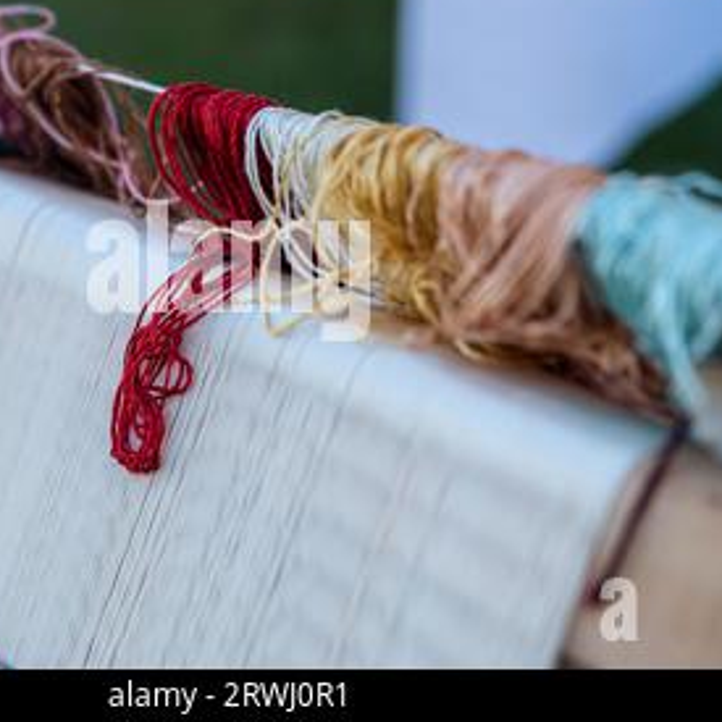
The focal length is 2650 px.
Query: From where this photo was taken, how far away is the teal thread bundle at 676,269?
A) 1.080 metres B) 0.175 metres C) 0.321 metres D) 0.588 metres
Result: A
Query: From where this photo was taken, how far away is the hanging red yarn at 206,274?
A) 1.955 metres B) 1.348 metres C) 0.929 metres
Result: B
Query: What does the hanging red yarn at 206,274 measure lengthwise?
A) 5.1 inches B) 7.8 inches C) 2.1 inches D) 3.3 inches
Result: B
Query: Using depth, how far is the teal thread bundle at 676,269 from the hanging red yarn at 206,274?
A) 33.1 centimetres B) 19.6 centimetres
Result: A
